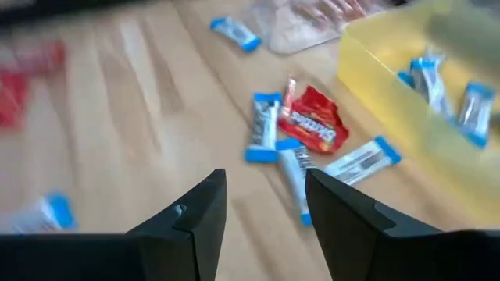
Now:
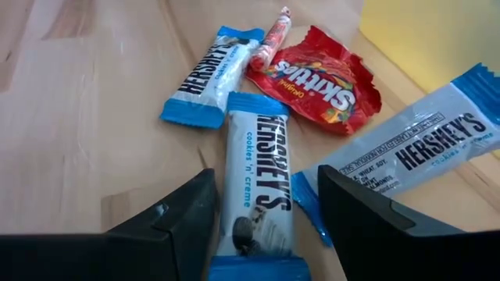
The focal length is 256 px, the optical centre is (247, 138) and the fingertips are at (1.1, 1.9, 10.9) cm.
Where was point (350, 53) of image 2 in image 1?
[331, 102]
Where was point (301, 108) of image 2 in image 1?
[309, 142]
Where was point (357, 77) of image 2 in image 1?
[335, 120]
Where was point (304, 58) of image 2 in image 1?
[306, 109]
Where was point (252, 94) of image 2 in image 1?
[286, 140]
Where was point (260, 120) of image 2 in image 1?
[295, 152]
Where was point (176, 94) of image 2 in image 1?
[251, 146]
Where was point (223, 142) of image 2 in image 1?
[279, 168]
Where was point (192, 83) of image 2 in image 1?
[256, 139]
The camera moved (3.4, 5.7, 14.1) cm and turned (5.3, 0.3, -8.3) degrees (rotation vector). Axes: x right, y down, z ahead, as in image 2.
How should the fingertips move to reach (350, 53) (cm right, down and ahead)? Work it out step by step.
Match in image 1: (331, 102)
Lens distortion: small
Corrected for the turn = (331, 102) rotated by (-5.3, -0.3, 8.3) degrees = (332, 138)
Shift in y = 138 - 53 = 85 px
Pixels from centre = 138 - 138 = 0 px
Depth = (focal length · move down - pixels from centre · move ahead) / shift = (256 · 5.7 - 0 · 14.1) / 85 = (1459.2 - 0) / 85 = 1459.2 / 85 = 17.2 cm
Right of the camera = (x - centre x) · depth / focal length = (350 - 247) · 17.2 / 256 = 6.9 cm
Down from the camera = (y - centre y) · depth / focal length = (53 - 138) · 17.2 / 256 = -5.7 cm
Offset = (right, down, depth) - fingertips = (6.9, -5.7, 17.2) - (1.1, 1.9, 10.9) = (5.8, -7.6, 6.3) cm
Between the fingers? no
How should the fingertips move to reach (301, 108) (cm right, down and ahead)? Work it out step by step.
Match in image 1: (309, 142)
Lens distortion: small
Corrected for the turn = (309, 142) rotated by (-5.3, -0.3, 8.3) degrees = (305, 175)
Shift in y = 175 - 108 = 67 px
Pixels from centre = 175 - 138 = 37 px
Depth = (focal length · move down - pixels from centre · move ahead) / shift = (256 · 5.7 - 37 · 14.1) / 67 = (1459.2 - 521.7) / 67 = 937.5 / 67 = 14.0 cm
Right of the camera = (x - centre x) · depth / focal length = (301 - 247) · 14.0 / 256 = 3.0 cm
Down from the camera = (y - centre y) · depth / focal length = (108 - 138) · 14.0 / 256 = -1.6 cm
Offset = (right, down, depth) - fingertips = (3.0, -1.6, 14.0) - (1.1, 1.9, 10.9) = (1.9, -3.5, 3.1) cm
Between the fingers? no
